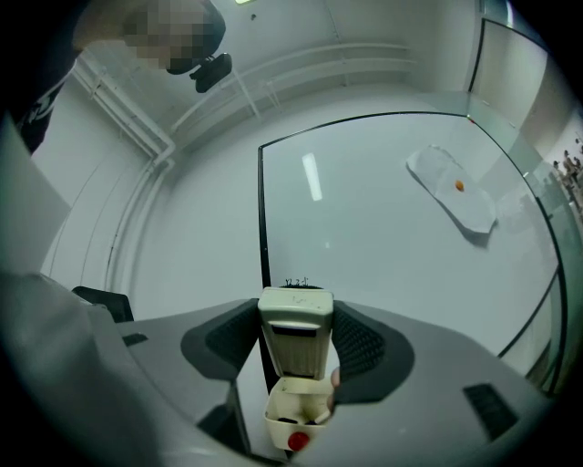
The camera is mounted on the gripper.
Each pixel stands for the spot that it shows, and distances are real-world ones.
- Length of the straight line joining the spot at pixel <284, 112> and the spot at pixel <338, 241>?
- 1.937 m
- Along the viewing direction, how far away is the spot at pixel <338, 241>?
- 0.284 m
- What's the depth to the spot at pixel <291, 353>?
- 0.103 m
